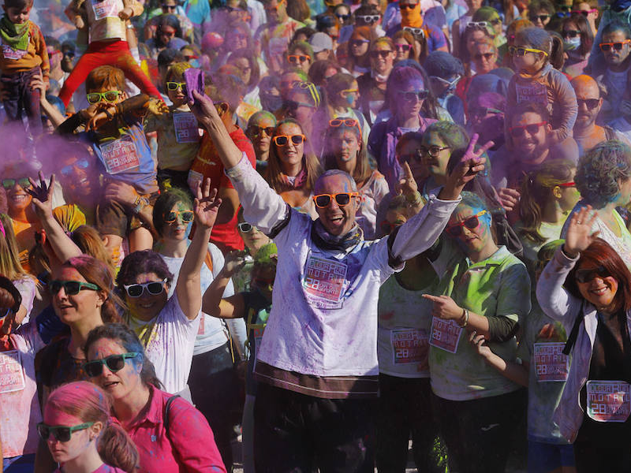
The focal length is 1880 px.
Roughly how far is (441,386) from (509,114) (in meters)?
3.92

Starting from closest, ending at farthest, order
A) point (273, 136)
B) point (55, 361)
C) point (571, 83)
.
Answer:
point (55, 361) < point (273, 136) < point (571, 83)

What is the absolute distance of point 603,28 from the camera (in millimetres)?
15891

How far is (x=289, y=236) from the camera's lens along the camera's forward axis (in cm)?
805

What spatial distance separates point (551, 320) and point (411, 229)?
142cm

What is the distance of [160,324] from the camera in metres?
8.04

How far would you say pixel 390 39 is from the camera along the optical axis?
16.5m

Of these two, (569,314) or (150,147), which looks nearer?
(569,314)

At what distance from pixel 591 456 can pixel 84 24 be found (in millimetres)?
9744

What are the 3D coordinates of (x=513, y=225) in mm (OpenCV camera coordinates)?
(1095, -63, 10406)

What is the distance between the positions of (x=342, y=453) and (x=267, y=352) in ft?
1.79

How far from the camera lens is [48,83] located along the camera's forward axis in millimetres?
16453

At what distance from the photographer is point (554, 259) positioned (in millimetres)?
7473

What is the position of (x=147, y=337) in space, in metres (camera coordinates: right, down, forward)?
(-0.71, 0.43, 7.98)

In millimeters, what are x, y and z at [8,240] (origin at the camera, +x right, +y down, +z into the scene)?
(-1558, 22, 9523)

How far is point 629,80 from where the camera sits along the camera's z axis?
1434 centimetres

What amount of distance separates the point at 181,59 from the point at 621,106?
360 cm

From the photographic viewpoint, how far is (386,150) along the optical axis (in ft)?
41.6

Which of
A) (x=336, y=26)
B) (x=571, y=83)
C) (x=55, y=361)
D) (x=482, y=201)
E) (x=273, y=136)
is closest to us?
(x=55, y=361)

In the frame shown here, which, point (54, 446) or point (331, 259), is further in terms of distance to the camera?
point (331, 259)

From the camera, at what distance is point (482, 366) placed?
8633 millimetres

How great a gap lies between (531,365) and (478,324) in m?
0.48

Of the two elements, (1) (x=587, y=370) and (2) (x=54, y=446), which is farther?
(1) (x=587, y=370)
